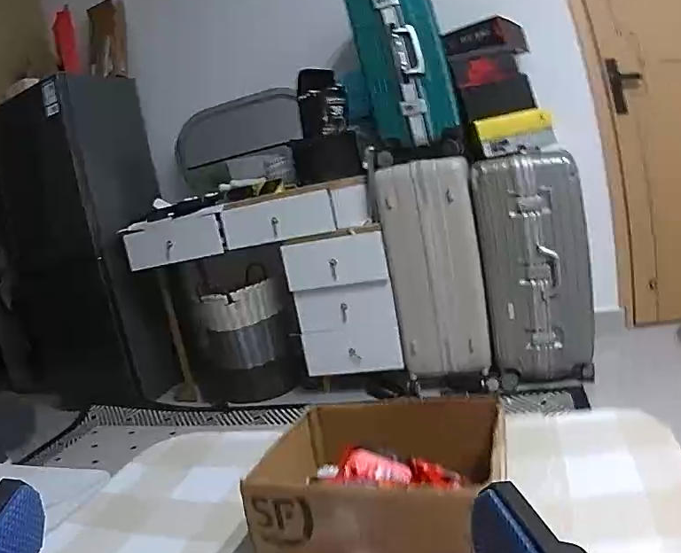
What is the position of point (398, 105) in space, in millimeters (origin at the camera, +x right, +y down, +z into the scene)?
(260, -729, 2238)

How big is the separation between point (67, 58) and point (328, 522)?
9.627 feet

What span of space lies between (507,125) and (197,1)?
179.9 centimetres

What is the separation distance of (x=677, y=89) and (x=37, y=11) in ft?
12.163

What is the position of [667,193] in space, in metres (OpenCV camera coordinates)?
(1.722, -0.472, 2.465)

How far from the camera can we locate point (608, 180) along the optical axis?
8.298ft

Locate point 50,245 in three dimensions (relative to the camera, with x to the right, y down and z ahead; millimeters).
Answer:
(-1367, -178, 2339)

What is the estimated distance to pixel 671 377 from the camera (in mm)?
1906

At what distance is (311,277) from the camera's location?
2.346m

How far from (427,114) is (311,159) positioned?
1.746ft

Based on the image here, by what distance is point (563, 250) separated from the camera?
2.081 meters

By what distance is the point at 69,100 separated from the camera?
219.5 cm

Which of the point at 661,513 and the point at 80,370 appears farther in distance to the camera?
the point at 80,370

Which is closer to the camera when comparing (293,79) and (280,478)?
(280,478)

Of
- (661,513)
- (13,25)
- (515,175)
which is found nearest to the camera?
(661,513)

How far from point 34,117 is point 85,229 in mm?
628

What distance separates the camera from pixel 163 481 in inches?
26.46

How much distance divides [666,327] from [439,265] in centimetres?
134.7

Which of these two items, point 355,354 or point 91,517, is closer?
point 91,517

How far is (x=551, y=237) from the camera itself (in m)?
2.083

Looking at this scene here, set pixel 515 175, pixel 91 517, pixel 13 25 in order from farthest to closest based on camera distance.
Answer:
pixel 13 25
pixel 515 175
pixel 91 517

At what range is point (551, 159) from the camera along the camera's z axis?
2.025 meters

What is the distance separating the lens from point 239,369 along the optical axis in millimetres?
2404
